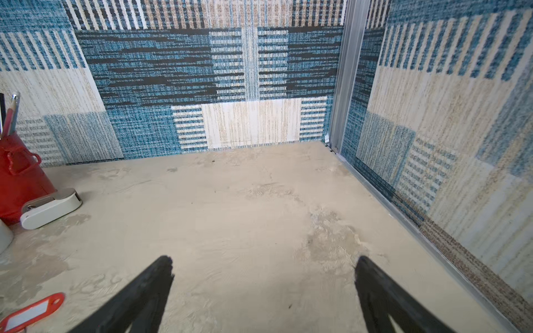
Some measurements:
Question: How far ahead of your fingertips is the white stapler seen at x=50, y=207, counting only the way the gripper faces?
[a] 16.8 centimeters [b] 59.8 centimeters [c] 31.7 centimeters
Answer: [a] 16.8 centimeters

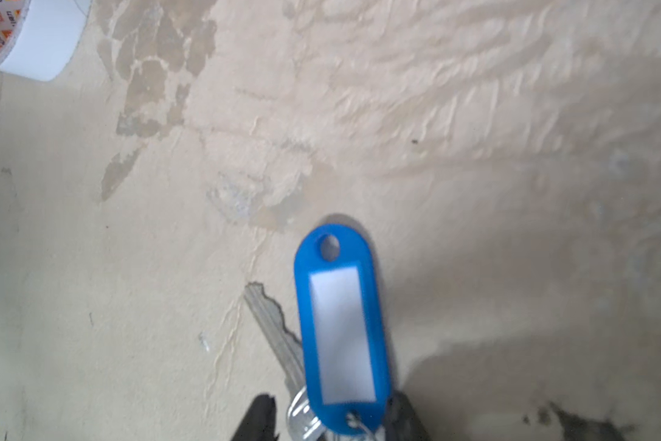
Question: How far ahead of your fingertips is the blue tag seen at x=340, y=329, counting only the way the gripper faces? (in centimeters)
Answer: 1.6 centimeters.

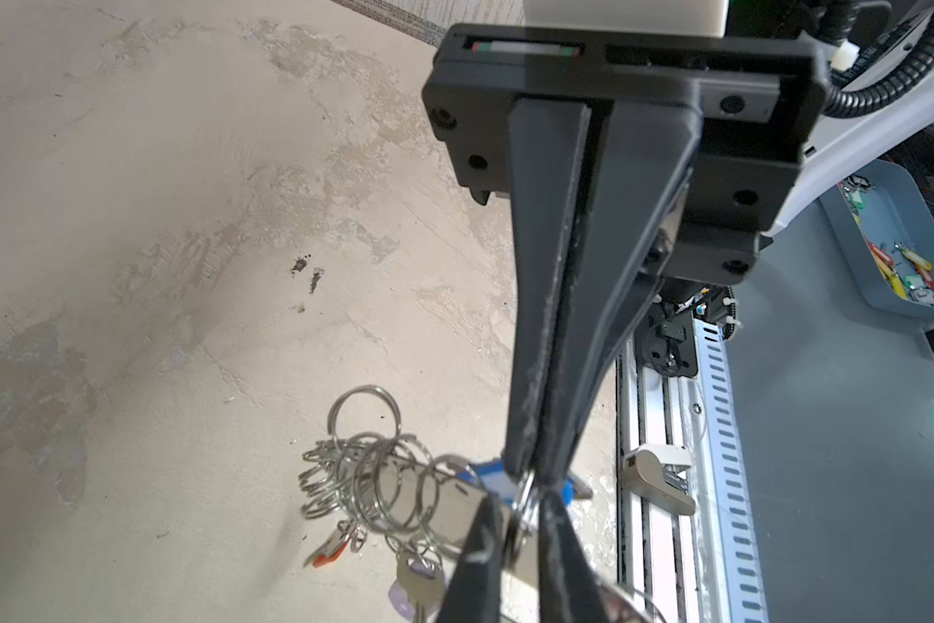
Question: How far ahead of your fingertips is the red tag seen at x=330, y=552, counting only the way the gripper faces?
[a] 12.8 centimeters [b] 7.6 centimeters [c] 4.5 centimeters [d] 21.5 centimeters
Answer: [a] 12.8 centimeters

